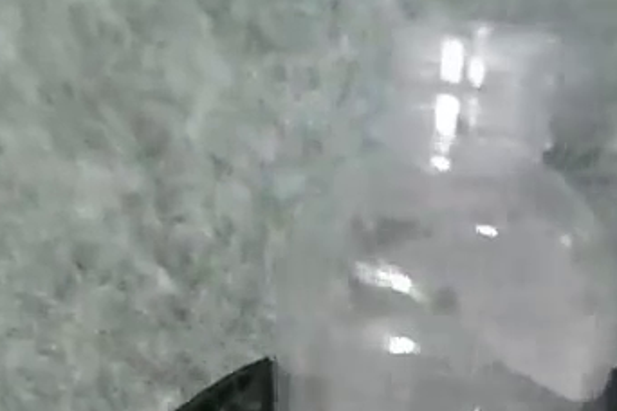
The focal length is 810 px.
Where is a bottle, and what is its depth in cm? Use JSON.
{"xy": [448, 310], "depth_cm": 12.4}
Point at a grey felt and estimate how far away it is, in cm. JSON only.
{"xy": [76, 45], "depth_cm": 11.5}
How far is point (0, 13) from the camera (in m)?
0.113
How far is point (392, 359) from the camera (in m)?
0.127
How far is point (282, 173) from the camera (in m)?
0.123
